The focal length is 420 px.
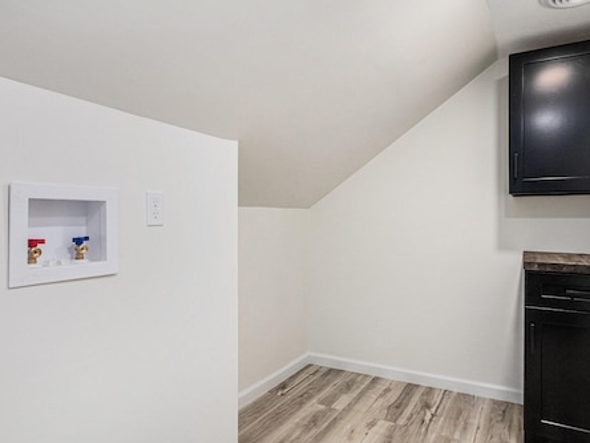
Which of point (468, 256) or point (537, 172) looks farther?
point (468, 256)

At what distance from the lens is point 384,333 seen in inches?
120

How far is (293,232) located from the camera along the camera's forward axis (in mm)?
3182

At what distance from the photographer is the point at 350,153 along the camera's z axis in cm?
276

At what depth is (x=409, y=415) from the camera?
2452 millimetres

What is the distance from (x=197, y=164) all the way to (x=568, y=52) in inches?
77.9

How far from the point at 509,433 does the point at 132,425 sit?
1.97 meters

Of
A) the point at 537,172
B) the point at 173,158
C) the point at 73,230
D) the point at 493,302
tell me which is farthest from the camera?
the point at 493,302

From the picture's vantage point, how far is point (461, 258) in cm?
277

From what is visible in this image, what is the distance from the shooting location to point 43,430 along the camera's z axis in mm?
1141

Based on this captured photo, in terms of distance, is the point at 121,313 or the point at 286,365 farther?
the point at 286,365

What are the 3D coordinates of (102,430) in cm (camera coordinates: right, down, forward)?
(-59, 64, 130)

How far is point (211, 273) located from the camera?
1729 millimetres

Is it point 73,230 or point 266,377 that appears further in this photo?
point 266,377

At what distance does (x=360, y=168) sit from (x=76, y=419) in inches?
94.4

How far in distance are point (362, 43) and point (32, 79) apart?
1.20 m

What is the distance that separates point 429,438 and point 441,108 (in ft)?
6.71

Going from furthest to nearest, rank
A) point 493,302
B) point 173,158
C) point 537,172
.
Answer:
point 493,302
point 537,172
point 173,158

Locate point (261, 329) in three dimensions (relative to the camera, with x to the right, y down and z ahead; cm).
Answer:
(-22, 72, 279)

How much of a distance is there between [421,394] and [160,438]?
1880mm

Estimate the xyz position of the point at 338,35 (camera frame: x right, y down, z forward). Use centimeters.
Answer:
(17, -72, 161)

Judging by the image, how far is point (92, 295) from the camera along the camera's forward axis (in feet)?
4.17

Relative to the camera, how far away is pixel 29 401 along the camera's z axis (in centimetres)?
111
